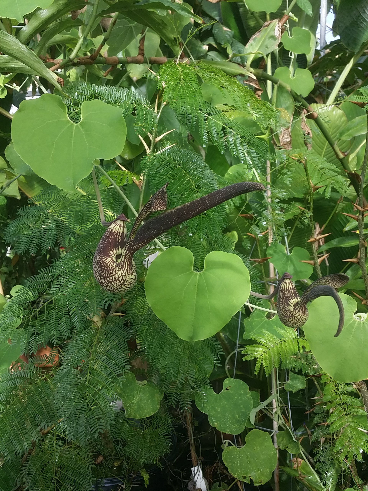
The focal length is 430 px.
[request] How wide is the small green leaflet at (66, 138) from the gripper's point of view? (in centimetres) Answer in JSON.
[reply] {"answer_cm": 7.4}
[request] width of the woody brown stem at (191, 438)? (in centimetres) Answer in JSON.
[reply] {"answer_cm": 0.5}
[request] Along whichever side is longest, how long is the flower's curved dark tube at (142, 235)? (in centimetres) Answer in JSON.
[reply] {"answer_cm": 11.6}
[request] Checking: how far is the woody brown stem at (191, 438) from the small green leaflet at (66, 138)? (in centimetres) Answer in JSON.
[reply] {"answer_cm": 36.7}
